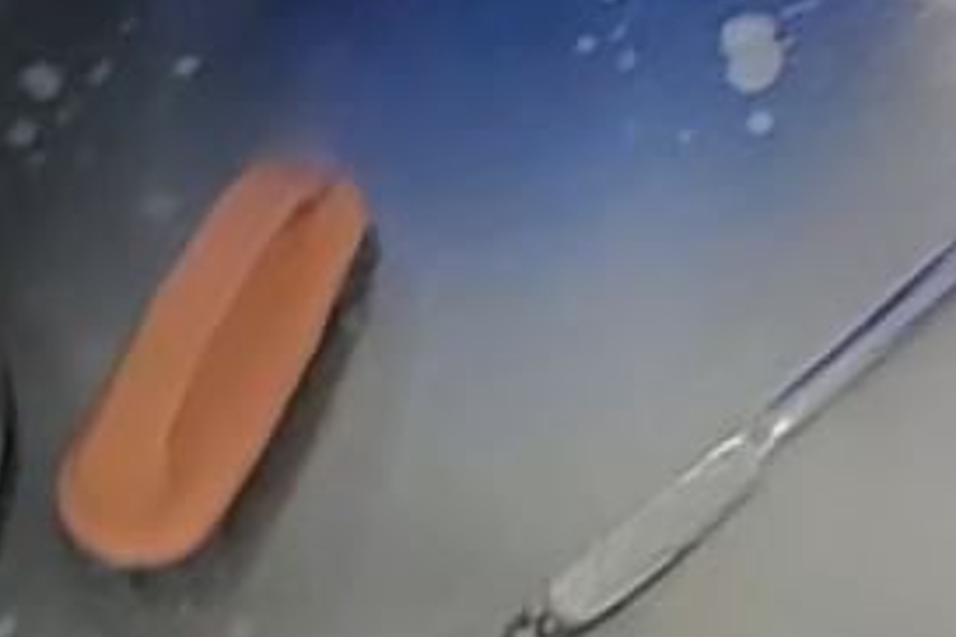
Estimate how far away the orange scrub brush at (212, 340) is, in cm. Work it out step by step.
Edge pixels: (324, 164), (105, 562)
Actual size across the view ≈ 14.5 cm
Apparent size = √((324 - 105)² + (562 - 164)²) = 454 px
Focal length ≈ 1980 px
Distance = focal length × actual size / apparent size = 1980 × 14.5 / 454 = 63.2 cm
